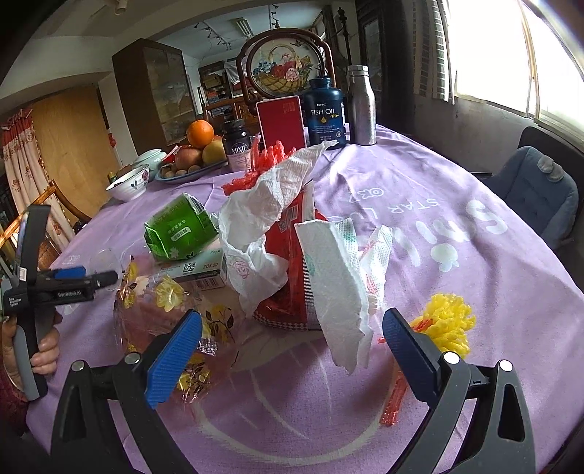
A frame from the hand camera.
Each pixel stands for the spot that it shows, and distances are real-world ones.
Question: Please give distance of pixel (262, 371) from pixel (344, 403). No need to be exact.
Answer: About 0.06 metres, straight-line.

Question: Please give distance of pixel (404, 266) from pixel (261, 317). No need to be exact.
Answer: About 0.14 metres, straight-line.

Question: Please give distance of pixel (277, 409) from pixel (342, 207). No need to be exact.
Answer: About 0.24 metres, straight-line.

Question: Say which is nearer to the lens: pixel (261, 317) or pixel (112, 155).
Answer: Pixel (261, 317) is in front.

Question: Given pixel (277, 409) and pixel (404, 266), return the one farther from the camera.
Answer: Pixel (404, 266).

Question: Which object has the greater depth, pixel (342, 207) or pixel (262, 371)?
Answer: That's pixel (342, 207).

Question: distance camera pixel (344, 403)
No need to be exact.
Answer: About 0.11 metres from the camera.

